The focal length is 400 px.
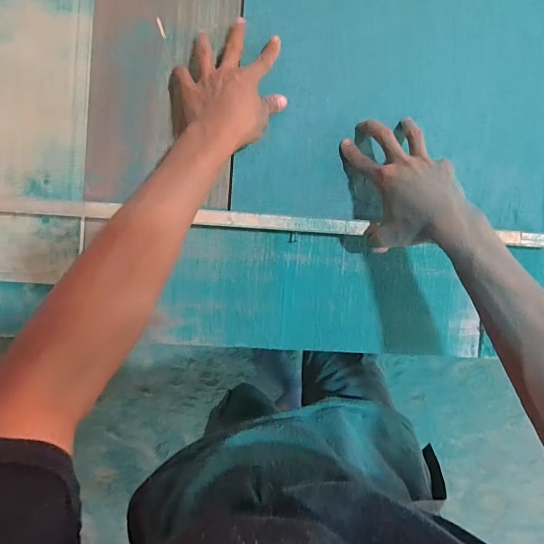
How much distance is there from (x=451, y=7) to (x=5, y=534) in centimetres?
62.1

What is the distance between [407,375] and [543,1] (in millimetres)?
1150

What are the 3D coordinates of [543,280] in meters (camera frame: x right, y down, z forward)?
(0.368, 0.012, 0.513)

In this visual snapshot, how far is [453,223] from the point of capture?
0.359m

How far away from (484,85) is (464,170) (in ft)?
0.364

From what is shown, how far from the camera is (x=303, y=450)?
0.492 meters

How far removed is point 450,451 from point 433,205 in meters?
1.283

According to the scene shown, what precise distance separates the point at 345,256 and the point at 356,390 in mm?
236

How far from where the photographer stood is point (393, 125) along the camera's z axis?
475 mm

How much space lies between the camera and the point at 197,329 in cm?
54.3

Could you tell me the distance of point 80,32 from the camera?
0.488m

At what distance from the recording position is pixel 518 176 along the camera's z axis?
47.9 cm

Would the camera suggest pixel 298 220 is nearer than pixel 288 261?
Yes

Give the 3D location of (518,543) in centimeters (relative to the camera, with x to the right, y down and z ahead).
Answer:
(82.6, 90.3, 135.2)

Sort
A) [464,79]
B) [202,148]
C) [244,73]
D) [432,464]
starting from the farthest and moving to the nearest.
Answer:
[432,464] > [464,79] > [244,73] > [202,148]

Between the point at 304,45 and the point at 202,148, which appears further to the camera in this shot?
the point at 304,45

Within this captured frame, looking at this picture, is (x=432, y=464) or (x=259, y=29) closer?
(x=259, y=29)

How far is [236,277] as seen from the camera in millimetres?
535

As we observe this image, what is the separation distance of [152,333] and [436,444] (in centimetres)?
116.9

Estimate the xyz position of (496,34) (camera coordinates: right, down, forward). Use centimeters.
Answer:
(28.4, -30.1, 45.6)

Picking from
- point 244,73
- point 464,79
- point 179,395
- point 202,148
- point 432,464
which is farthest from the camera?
point 179,395

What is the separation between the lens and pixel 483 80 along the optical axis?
46.6cm

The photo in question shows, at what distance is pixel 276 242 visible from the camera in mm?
524
